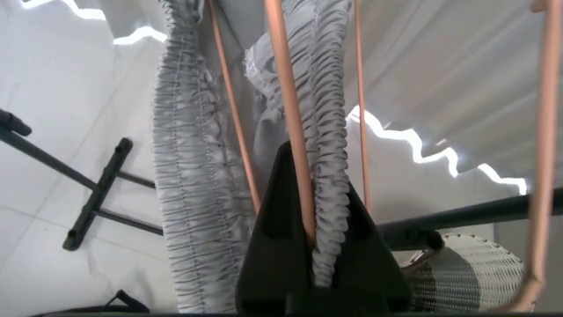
(1) How far away does point (497, 142) sit from the point where this was shot?
A. 1097 millimeters B. 627 millimeters C. 358 millimeters D. 1921 millimeters
Solution: A
(2) is point (462, 280) nearer to camera compared to point (434, 183)
A. No B. Yes
Solution: B
(3) please estimate depth for point (76, 99)
A. 2258 millimeters B. 1076 millimeters C. 513 millimeters
Solution: B
(4) How far does the camera sit from point (521, 143)?
A. 1055 millimeters B. 1759 millimeters C. 633 millimeters
Solution: A
